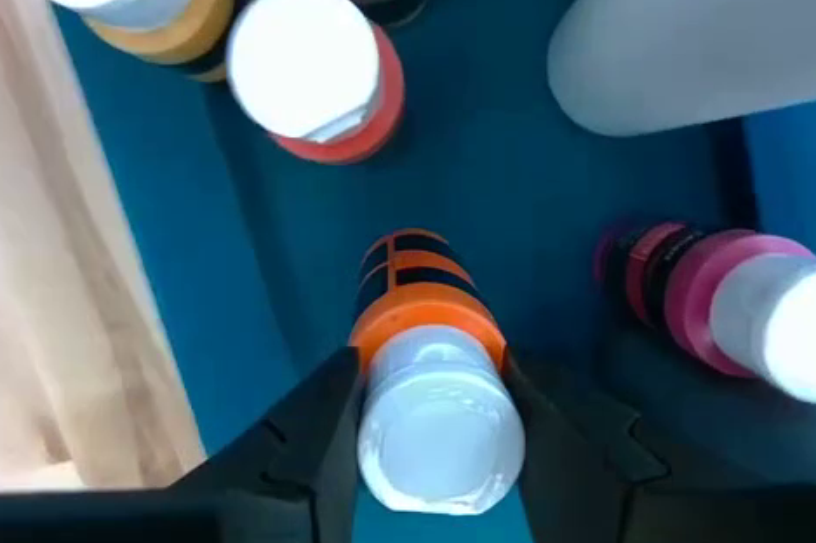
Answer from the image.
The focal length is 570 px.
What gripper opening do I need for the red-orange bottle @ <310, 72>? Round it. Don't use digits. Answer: Three centimetres.
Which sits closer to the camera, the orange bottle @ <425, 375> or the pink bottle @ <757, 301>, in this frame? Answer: The orange bottle.
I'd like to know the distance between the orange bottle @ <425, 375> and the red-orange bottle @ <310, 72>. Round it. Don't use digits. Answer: Six centimetres.
